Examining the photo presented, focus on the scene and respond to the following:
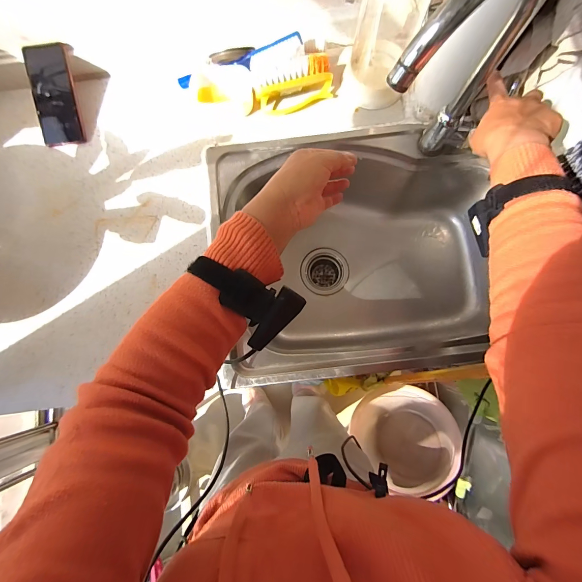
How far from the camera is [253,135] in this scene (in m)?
0.57

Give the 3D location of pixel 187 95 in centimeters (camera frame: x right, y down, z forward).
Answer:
(-18.9, -35.7, 56.7)

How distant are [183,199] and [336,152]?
0.32 meters

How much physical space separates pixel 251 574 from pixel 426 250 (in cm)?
66.6

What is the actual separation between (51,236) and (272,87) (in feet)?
1.55

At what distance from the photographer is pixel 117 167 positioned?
56.0 cm

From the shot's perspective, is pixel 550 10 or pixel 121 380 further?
pixel 550 10

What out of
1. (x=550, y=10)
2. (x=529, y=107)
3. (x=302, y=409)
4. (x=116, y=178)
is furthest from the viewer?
(x=302, y=409)

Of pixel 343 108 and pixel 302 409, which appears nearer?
pixel 343 108

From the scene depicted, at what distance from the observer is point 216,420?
1.32m

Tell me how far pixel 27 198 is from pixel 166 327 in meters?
0.55

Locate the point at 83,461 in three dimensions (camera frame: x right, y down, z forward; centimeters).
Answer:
(-13.0, 10.6, 19.4)

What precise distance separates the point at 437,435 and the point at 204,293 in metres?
1.23

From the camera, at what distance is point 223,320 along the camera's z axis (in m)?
0.27

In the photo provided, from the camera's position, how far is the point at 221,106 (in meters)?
0.56

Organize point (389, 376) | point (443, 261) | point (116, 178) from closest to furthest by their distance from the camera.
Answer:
point (116, 178), point (443, 261), point (389, 376)

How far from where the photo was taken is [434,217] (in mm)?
681

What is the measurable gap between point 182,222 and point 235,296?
1.004 ft

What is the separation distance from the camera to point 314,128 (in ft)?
1.87

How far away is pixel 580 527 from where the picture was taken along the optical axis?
0.16 metres

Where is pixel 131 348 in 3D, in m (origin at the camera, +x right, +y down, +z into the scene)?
(-0.124, 0.045, 0.240)

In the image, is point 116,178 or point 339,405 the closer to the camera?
point 116,178

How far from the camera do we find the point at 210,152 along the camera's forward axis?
0.56 metres
